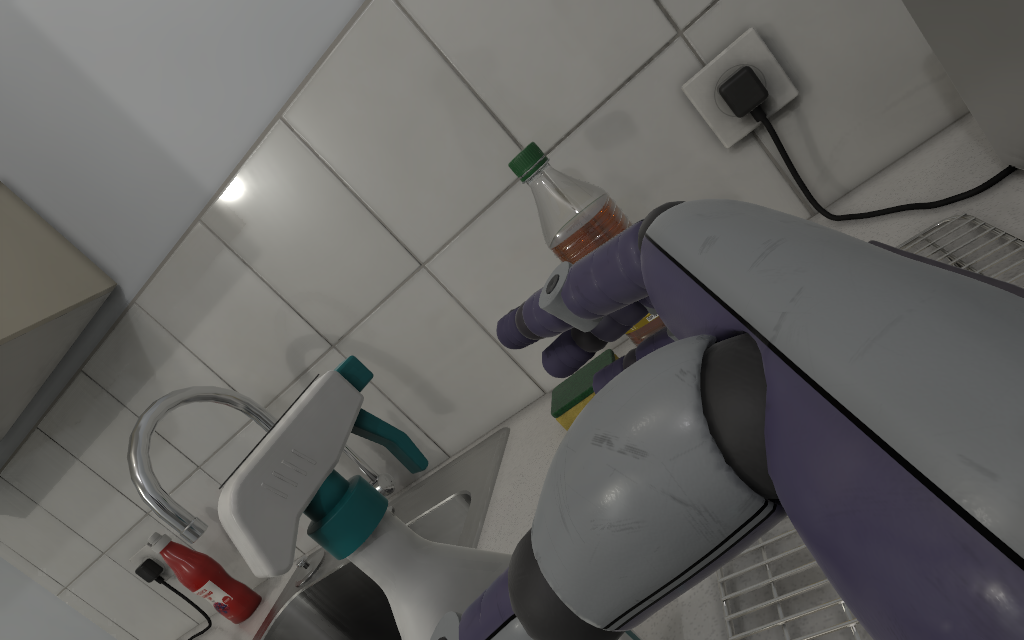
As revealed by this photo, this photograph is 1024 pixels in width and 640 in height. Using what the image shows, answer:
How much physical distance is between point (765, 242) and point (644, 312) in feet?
0.360

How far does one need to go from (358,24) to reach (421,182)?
0.606 ft

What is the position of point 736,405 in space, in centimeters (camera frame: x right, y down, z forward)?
(3.1, 1.2, 7.6)

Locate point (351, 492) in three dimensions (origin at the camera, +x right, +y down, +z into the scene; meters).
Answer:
(-0.071, 0.076, 0.247)

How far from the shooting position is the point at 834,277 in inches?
2.93

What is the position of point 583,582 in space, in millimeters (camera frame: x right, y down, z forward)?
(12, 43, 91)

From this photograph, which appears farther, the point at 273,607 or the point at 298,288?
the point at 273,607

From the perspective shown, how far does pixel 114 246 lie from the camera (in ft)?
2.715

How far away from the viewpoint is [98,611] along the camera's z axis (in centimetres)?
127.4

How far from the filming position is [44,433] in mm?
1034

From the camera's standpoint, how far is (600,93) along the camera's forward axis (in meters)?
0.618

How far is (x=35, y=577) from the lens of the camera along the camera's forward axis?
125.5 cm

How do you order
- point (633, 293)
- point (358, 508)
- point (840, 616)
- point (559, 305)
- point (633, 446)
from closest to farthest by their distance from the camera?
point (633, 446), point (633, 293), point (559, 305), point (358, 508), point (840, 616)

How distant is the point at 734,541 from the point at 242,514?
0.202 meters

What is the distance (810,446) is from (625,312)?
13.7 cm

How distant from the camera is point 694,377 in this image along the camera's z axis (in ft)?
0.264

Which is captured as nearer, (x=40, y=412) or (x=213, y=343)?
(x=213, y=343)

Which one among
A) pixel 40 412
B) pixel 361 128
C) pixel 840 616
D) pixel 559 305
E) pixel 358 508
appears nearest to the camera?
pixel 559 305

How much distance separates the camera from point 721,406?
78mm

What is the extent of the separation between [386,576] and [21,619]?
1.702m

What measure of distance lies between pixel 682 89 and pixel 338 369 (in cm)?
48.9

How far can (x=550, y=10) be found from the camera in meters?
0.591

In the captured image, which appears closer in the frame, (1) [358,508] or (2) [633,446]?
(2) [633,446]
